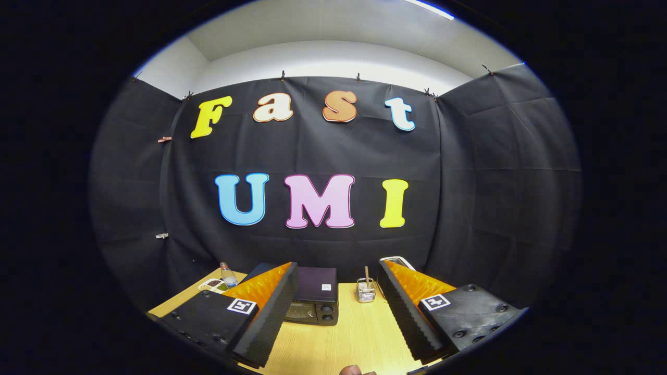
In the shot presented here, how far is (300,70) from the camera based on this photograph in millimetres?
848

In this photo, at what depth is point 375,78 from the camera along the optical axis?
0.90 m

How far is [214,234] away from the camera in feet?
2.61

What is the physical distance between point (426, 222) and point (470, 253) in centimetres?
38.8

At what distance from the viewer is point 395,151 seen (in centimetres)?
89.5

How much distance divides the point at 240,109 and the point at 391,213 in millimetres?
1166

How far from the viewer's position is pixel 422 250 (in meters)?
0.92

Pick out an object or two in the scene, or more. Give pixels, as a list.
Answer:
- ceiling light strip (429, 7)
- light wooden table (355, 334)

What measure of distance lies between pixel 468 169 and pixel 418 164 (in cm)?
32.2

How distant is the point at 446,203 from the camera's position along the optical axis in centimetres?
88.2

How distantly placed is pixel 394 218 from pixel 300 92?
103.1cm

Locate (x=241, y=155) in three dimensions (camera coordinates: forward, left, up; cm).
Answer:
(81.2, 54.7, 22.4)

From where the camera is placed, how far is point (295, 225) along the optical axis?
2.785 feet

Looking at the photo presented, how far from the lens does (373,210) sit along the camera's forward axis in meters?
0.89

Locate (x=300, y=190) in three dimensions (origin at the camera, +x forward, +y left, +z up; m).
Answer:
(0.851, 0.192, -0.001)
